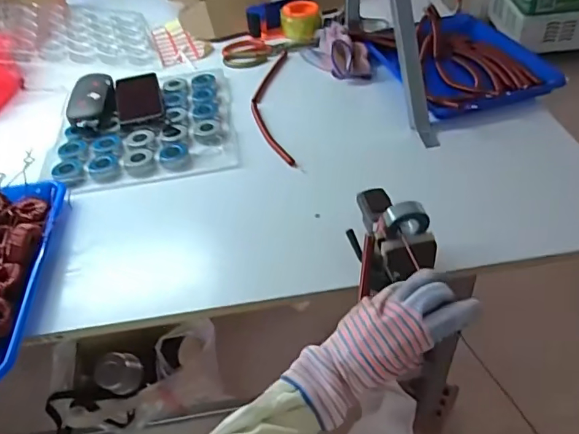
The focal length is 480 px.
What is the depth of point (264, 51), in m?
0.99
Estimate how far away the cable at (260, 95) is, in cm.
85.0
